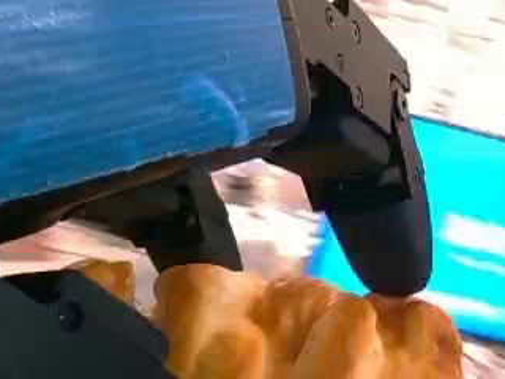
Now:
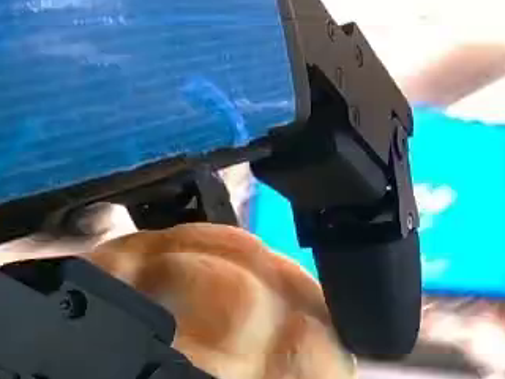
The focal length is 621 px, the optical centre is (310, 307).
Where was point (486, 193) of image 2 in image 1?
out of view
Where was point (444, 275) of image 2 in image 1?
out of view
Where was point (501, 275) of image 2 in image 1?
out of view
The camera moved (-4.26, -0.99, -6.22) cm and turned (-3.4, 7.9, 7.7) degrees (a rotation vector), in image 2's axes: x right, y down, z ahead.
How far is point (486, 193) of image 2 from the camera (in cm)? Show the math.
Match in image 1: out of view, so can't triangulate
Depth by eye ≈ 124.8 cm
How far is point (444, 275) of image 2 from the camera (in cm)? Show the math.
Match in image 1: out of view, so can't triangulate
Depth by eye ≈ 128.2 cm
